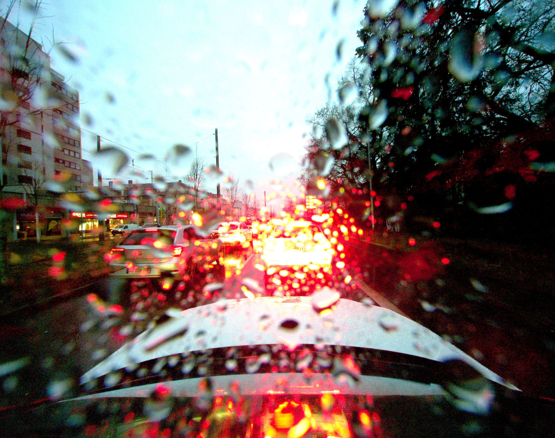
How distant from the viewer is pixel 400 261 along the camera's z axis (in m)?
6.77

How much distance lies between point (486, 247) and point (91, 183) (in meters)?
85.0

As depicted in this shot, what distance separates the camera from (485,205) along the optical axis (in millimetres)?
6135

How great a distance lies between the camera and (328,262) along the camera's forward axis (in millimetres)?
5009

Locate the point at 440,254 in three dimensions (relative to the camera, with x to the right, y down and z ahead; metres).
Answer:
(4.68, 1.06, 6.08)

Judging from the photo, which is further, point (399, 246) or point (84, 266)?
point (399, 246)

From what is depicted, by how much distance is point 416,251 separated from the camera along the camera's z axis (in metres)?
7.17

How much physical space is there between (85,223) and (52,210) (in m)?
11.3

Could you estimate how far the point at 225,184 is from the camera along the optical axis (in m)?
23.7

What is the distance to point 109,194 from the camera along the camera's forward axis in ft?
103

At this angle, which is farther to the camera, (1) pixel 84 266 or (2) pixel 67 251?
(2) pixel 67 251

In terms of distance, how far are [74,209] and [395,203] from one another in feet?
162

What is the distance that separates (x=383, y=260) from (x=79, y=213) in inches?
2040

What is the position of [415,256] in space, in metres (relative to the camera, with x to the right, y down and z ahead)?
(4.66, 1.34, 7.23)

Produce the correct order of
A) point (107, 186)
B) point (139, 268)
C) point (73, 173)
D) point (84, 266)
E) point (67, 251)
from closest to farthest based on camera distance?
point (139, 268) < point (84, 266) < point (67, 251) < point (107, 186) < point (73, 173)

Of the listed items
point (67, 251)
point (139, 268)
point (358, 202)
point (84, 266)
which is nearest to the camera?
point (139, 268)

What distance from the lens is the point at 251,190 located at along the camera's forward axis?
3448 cm

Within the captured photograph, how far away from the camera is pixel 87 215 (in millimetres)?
34377

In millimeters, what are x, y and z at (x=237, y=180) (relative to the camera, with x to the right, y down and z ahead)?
(-5219, -4366, 24900)

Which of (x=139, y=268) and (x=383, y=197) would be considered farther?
(x=383, y=197)

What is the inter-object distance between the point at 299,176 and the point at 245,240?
26384 millimetres

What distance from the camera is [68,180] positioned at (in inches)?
1892

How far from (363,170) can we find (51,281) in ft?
50.3
